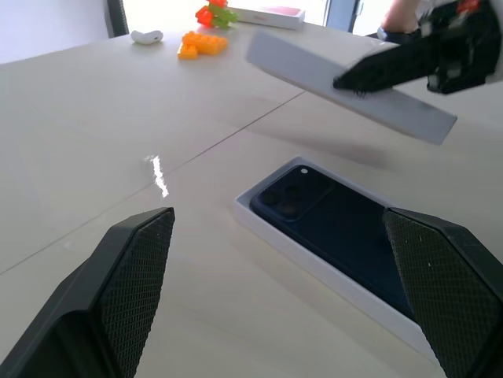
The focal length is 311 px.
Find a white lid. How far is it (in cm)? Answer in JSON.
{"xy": [346, 95], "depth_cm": 26.2}
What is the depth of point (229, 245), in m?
0.237
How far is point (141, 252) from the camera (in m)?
0.074
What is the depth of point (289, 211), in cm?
23.6
